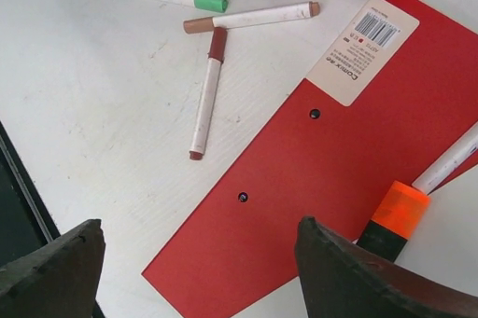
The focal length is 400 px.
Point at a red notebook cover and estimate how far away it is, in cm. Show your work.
Position in the image: (318, 167)
Endpoints: (175, 307), (459, 24)
Size in the image = sqrt((459 - 175)^2 + (307 - 24)^2) = 401 px
Real size: about 30.3 cm
Depth = focal length * real size / size in the image = 400 * 30.3 / 401 = 30.2 cm
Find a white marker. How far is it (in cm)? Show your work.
Position in the image: (219, 33)
Endpoints: (195, 159), (221, 28)
Size in the image = sqrt((221 - 195)^2 + (159 - 28)^2) = 134 px
Real size: about 12.2 cm
Depth = focal length * real size / size in the image = 400 * 12.2 / 134 = 36.4 cm
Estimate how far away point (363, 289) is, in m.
0.087
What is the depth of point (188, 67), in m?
0.381
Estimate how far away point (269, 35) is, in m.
0.353
